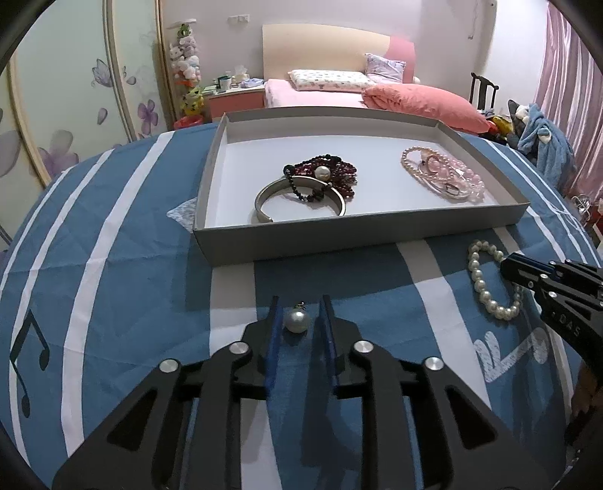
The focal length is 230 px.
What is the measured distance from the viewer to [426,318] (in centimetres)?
12.6

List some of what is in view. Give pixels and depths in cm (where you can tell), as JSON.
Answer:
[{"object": "blue-and-white striped cloth", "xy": [124, 241], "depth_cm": 15.8}, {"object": "shallow grey tray", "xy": [234, 241], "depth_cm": 12.9}, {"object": "single pearl pendant", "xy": [297, 320], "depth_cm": 11.8}, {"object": "dark red bead strand", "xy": [332, 169]}, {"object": "silver bangle", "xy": [263, 196]}]

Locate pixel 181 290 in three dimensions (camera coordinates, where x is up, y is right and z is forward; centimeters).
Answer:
(-3.0, -7.7, 13.4)

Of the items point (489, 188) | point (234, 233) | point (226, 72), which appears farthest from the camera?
point (226, 72)

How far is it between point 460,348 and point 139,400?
0.17 m

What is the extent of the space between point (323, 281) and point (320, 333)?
0.111ft

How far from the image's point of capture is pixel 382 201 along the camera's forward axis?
0.19 m

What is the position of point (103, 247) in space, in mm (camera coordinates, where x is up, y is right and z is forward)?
(-3, -177, 152)

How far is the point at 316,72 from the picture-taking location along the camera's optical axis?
155.9cm

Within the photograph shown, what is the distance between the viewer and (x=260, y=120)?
10.29 inches

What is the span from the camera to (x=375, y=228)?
142 millimetres

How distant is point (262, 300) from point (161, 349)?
0.07 metres

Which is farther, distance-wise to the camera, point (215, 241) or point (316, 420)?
point (215, 241)

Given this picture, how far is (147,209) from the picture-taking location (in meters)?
0.18

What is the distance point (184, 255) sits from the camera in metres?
0.15

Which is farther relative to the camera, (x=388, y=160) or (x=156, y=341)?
(x=388, y=160)

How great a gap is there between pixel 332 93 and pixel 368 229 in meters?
1.71

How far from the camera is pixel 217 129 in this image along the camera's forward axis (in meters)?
0.21
